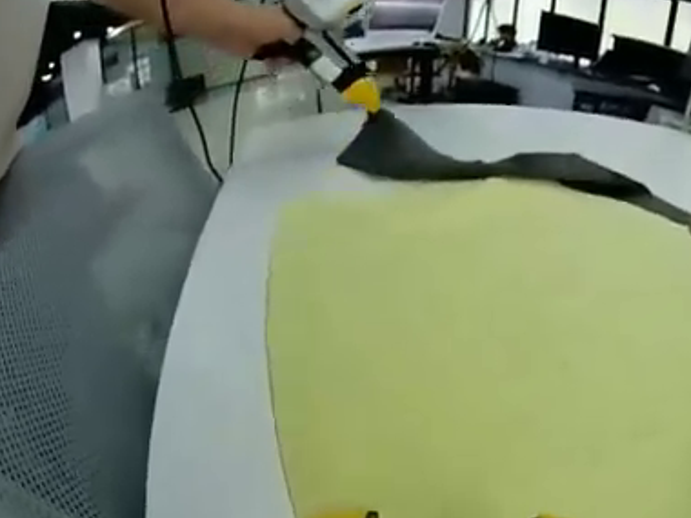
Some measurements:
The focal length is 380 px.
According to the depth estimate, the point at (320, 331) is 217 mm from the camera.
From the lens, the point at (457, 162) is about 401 mm away.
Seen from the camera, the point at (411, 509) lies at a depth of 123 mm.
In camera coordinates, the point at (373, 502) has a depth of 129 mm.
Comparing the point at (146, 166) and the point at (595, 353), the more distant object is the point at (146, 166).
